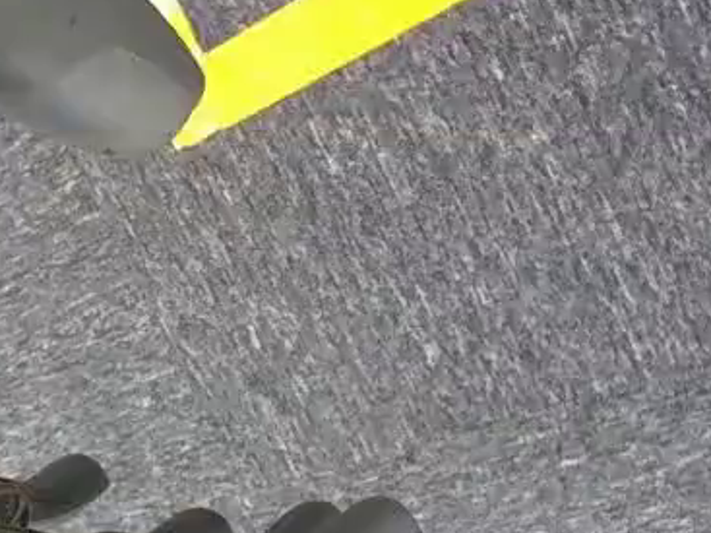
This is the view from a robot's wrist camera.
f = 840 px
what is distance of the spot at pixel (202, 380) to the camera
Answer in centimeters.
approx. 76.6 centimeters
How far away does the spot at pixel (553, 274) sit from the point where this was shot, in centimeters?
approx. 66.3 centimeters
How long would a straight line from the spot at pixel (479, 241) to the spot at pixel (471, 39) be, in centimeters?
approx. 14.7 centimeters
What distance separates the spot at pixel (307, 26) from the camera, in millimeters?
approx. 656 millimeters
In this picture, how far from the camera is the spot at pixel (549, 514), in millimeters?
approx. 717 millimeters
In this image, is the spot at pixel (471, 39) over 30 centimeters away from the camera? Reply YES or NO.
YES
